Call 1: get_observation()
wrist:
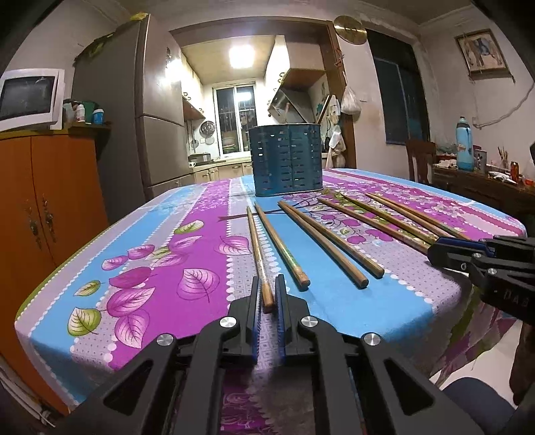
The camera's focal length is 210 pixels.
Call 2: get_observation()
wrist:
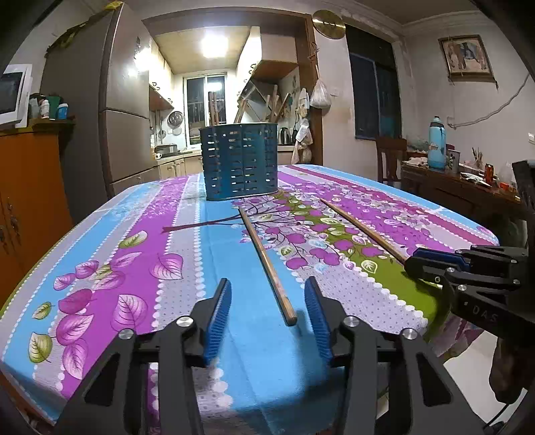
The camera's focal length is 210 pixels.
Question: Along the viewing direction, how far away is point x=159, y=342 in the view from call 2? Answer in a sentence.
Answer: Point x=159, y=342 in the view from call 2 sits about 0.07 m away.

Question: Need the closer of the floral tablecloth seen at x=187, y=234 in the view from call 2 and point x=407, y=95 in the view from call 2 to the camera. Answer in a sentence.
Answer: The closer one is the floral tablecloth seen at x=187, y=234 in the view from call 2.

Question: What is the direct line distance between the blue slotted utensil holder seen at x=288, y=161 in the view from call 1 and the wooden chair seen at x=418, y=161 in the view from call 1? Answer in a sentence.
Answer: My estimate is 1.95 m.

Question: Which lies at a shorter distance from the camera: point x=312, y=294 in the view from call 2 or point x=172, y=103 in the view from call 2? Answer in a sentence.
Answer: The nearer one is point x=312, y=294 in the view from call 2.

